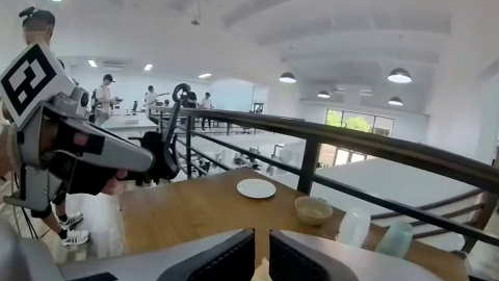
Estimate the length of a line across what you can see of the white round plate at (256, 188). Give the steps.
True size ≈ 14.8 cm
Edges: (237, 188), (274, 188)
Apparent size = 274 − 237 = 37 px
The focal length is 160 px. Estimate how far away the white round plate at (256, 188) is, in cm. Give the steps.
Distance from the camera = focal length × true size / apparent size = 160 × 14.8 / 37 = 64.0 cm
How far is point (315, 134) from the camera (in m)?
0.638
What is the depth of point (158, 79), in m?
3.764
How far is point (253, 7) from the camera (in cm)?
272.2
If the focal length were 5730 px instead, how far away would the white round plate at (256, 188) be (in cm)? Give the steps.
Distance from the camera = focal length × true size / apparent size = 5730 × 14.8 / 37 = 2292.0 cm
